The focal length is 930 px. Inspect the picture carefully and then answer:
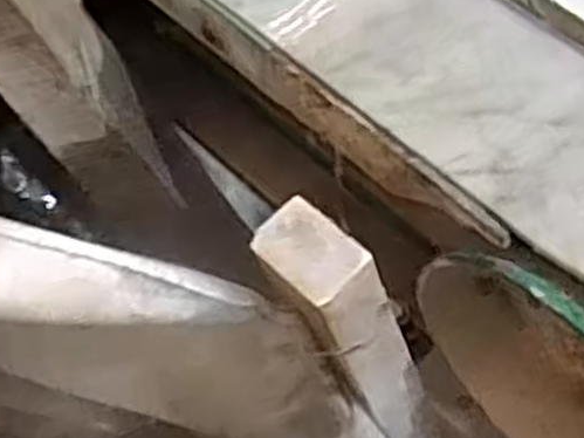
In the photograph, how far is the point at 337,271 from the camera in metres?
0.609

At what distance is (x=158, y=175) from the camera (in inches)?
37.48

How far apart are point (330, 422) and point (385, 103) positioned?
0.265 metres

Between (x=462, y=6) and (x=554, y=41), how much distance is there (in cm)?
7.6

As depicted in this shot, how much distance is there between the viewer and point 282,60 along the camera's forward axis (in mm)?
693

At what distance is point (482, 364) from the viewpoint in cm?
80.1

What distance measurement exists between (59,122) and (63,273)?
0.209 metres

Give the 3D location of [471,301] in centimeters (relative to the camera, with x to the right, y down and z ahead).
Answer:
(15.7, 7.1, 81.0)

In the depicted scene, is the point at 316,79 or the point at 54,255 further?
the point at 54,255

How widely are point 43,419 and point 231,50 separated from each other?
72.7cm

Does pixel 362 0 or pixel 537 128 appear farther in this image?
pixel 362 0

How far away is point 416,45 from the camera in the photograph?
68.4 cm

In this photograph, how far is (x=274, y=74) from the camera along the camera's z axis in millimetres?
722

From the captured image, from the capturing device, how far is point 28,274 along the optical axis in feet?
2.470

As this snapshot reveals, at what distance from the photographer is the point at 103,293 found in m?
0.729

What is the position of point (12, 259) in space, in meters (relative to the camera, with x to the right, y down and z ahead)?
(-0.211, 0.029, 0.757)

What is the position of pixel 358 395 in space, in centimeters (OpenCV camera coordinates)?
(5.3, 13.3, 72.7)

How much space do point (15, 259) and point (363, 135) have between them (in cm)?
29.2

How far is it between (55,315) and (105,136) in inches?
9.03

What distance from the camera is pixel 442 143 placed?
63.4 cm
